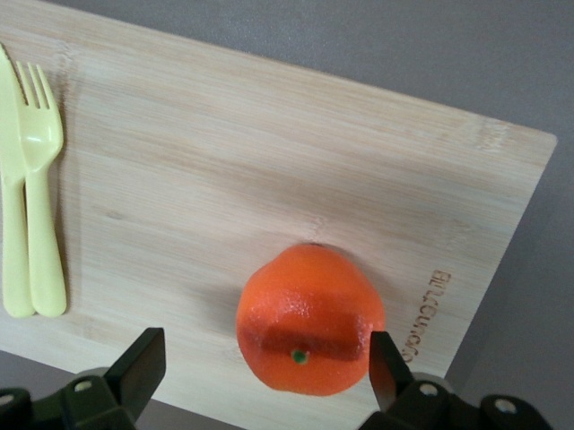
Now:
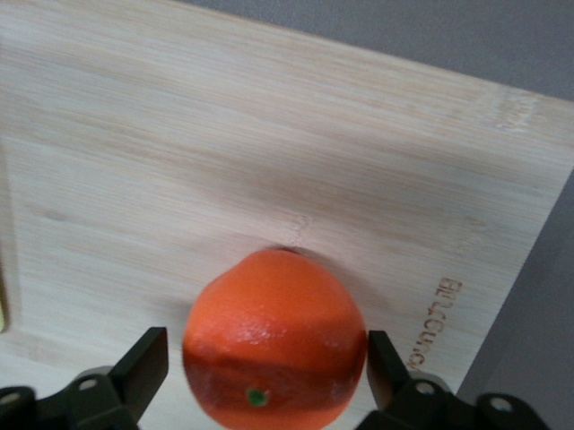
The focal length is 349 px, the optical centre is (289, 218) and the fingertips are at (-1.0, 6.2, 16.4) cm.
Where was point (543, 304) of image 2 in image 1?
[520, 294]
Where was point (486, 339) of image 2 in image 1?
[472, 323]
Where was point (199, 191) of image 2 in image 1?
[236, 196]
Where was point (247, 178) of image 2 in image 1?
[275, 186]
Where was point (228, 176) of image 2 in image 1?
[260, 184]
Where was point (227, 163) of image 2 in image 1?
[259, 174]
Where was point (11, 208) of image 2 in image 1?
[79, 208]
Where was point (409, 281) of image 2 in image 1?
[407, 273]
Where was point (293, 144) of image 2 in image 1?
[314, 160]
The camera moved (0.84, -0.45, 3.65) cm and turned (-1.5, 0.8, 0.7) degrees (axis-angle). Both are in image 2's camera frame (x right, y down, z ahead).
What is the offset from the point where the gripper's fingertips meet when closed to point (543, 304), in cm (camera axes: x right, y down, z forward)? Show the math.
Match in image 1: (520, 294)
Lens distortion: small
Corrected for the turn = (520, 294) rotated by (1.5, -0.8, -0.7) degrees = (513, 281)
Disparity in x = 513 - 543 = -30 px
Pixels from centre = 513 - 289 = 224 px
Depth = (focal length * move right - pixels from centre * move ahead) / disparity = (349 * 0.84 - 224 * 3.65) / (-30) = (293.16 - 817.6) / (-30) = -524.44 / (-30) = 17.5 cm
Right of the camera ~ 12.9 cm
Down from the camera ~ 4.3 cm
From the fingertips = (right, down, depth) - fingertips = (12.9, 4.3, 17.5) - (-1.0, 6.2, 16.4) = (13.9, -1.9, 1.1) cm
Is that point where the fingertips would close? no
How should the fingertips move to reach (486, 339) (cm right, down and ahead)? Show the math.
Match in image 1: (472, 323)
Lens distortion: small
Corrected for the turn = (472, 323) rotated by (1.5, -0.8, -0.7) degrees = (466, 310)
Disparity in y = 310 - 339 = -29 px
Pixels from centre = 310 - 218 = 92 px
Depth = (focal length * move down - pixels from centre * move ahead) / disparity = (349 * (-0.45) - 92 * 3.65) / (-29) = (-157.05 - 335.8) / (-29) = -492.85 / (-29) = 17.0 cm
Right of the camera = (x - centre x) * depth / focal length = (486 - 289) * 17.0 / 349 = 9.6 cm
Down from the camera = (y - centre y) * depth / focal length = (339 - 218) * 17.0 / 349 = 5.9 cm
From the fingertips = (right, down, depth) - fingertips = (9.6, 5.9, 17.0) - (-1.0, 6.2, 16.4) = (10.6, -0.3, 0.6) cm
Is that point where the fingertips would close? no
